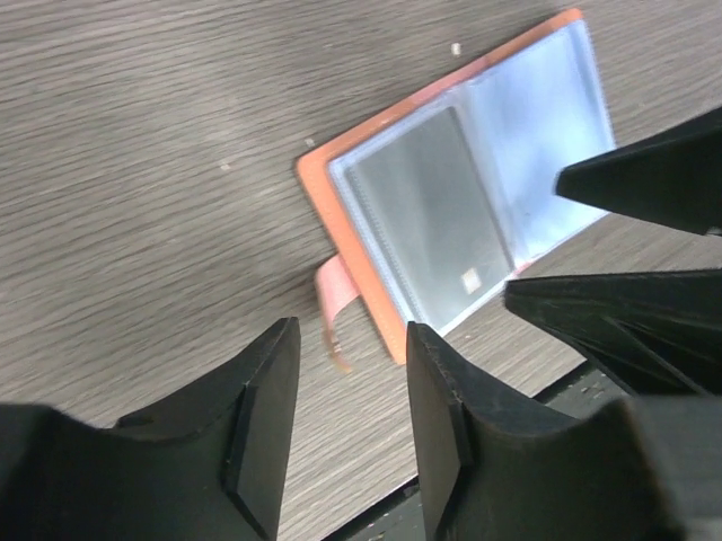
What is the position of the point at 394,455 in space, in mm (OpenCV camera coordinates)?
(16, 91, 240)

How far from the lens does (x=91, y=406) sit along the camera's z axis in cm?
17.1

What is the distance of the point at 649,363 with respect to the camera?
15.4cm

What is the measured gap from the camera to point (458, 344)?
9.66 inches

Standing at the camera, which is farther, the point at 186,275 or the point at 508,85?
the point at 508,85

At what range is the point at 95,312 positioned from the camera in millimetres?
166

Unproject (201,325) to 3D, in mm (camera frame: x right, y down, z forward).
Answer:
(-60, 21, 184)

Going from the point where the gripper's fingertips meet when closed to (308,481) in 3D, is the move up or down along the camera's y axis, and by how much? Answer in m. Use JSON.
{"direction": "down", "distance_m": 0.077}

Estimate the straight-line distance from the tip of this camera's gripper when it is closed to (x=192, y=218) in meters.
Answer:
0.073

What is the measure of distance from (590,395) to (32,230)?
0.996 ft

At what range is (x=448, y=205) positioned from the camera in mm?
219

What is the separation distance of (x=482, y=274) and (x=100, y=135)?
0.168 metres

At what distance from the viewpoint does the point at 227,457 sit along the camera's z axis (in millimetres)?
72

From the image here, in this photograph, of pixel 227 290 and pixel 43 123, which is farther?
pixel 227 290

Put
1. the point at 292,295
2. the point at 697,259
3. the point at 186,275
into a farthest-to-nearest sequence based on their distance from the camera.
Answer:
the point at 697,259
the point at 292,295
the point at 186,275

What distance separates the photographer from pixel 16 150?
0.484 ft

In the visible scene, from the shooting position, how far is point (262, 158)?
7.20 inches

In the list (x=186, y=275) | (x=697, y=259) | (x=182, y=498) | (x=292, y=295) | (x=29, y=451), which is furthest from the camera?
(x=697, y=259)

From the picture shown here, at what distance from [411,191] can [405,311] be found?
0.053 meters

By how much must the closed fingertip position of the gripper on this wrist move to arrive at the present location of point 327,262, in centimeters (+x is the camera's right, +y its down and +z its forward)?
(-1.0, -2.2, 5.3)

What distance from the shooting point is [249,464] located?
8.7cm

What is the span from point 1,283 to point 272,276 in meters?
0.088

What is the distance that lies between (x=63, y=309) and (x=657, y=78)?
31.9cm

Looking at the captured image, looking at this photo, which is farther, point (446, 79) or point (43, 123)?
point (446, 79)

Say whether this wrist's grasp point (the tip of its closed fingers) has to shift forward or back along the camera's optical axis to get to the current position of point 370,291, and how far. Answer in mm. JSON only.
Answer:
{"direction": "forward", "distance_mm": 61}

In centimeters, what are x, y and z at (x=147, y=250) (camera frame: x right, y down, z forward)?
(-7.5, -0.7, 17.0)

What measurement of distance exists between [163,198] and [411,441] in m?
0.162
